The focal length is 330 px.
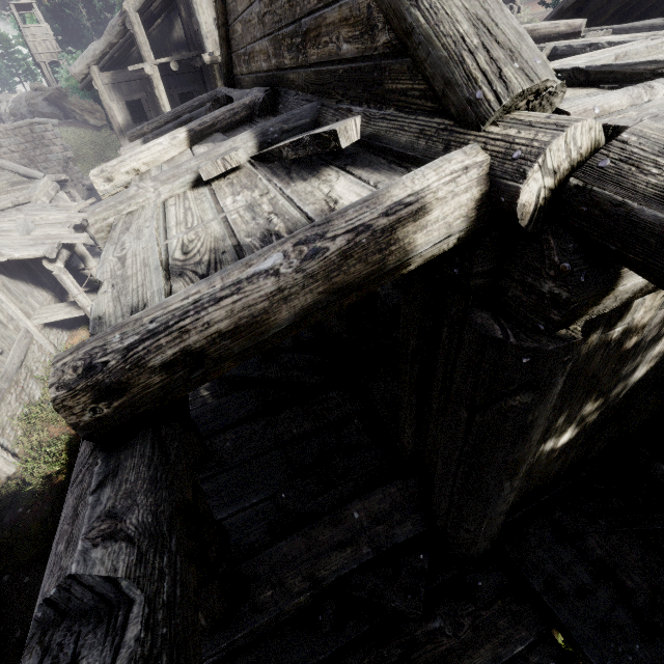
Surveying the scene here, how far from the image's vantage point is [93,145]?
32.9 meters

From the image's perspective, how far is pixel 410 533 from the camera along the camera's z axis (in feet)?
9.64

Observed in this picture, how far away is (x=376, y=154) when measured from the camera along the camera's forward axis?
226 cm

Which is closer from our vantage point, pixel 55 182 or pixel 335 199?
pixel 335 199

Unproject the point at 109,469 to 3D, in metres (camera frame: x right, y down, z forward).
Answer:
(-0.91, 0.56, 1.35)

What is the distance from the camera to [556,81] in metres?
1.45

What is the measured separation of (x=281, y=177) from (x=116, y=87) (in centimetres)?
1865

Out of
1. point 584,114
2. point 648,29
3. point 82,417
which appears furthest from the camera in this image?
point 648,29

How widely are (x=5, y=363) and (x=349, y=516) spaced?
13.1 m

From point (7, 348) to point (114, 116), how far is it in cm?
1160

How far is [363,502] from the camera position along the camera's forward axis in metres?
3.19

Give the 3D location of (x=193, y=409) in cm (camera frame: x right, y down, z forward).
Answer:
(-191, 107, 458)

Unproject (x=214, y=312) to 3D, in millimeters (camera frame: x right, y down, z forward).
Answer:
(-476, -78, 1343)

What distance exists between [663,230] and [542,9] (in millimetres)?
58051

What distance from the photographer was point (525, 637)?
2.51 metres

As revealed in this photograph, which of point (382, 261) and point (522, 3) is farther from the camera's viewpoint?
point (522, 3)

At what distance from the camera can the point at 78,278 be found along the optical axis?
16.1m

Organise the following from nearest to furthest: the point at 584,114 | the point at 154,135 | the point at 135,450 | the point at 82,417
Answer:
the point at 82,417
the point at 135,450
the point at 584,114
the point at 154,135

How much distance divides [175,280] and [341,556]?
8.73ft

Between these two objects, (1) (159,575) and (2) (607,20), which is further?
(2) (607,20)

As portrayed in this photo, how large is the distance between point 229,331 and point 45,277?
17.5m

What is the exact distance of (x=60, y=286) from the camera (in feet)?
48.9

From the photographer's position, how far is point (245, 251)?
5.93ft
